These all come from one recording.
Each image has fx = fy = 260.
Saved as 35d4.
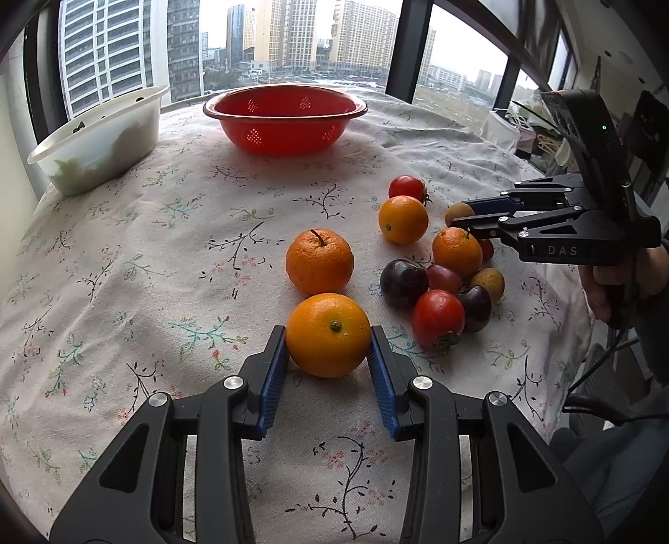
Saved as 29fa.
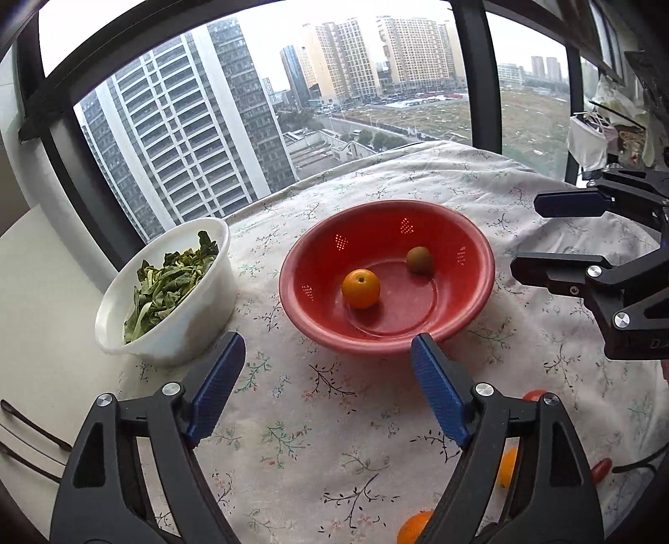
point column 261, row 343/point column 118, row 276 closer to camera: point column 261, row 343
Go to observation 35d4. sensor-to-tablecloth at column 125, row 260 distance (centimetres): 16.5
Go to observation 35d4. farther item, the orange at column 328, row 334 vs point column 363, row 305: point column 363, row 305
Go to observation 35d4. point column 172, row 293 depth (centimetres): 15.7
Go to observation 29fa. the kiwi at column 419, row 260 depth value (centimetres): 29.8
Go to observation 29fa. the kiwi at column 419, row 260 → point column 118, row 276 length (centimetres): 48.4
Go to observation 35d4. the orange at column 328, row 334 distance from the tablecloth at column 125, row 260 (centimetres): 17.9
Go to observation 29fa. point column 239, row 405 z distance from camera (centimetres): 23.9
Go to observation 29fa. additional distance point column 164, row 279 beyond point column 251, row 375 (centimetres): 6.3
